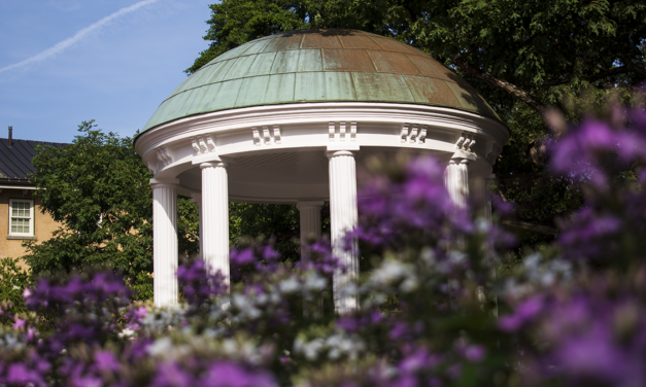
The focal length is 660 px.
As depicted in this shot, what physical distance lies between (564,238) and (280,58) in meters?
12.8

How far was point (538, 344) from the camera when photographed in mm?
5707

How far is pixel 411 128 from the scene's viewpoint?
16062 mm

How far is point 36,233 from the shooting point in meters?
44.5

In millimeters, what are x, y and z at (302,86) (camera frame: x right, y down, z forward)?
(-501, -2593, 15930)

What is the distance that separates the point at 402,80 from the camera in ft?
54.0

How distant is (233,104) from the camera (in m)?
16.0

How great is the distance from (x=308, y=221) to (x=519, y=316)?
20.8 metres

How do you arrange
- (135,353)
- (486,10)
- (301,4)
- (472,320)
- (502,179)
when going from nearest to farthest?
1. (472,320)
2. (135,353)
3. (486,10)
4. (502,179)
5. (301,4)

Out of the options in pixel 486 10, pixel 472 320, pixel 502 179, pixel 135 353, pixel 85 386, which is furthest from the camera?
pixel 502 179

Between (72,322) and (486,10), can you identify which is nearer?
(72,322)

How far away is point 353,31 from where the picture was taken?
64.1ft

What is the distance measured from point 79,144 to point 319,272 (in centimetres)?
3032

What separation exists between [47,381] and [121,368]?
9.07 ft

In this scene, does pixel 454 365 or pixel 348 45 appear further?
pixel 348 45

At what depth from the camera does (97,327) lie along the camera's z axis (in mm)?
7539

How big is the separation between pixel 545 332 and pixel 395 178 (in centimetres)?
194

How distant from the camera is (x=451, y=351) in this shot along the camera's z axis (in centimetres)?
498

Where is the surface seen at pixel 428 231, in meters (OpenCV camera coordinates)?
(0.90, 0.32, 5.63)

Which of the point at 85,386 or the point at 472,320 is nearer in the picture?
the point at 472,320

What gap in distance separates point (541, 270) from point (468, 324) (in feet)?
4.48

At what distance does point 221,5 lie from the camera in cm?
4181

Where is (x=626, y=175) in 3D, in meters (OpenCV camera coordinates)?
(9.40, -0.56, 20.25)
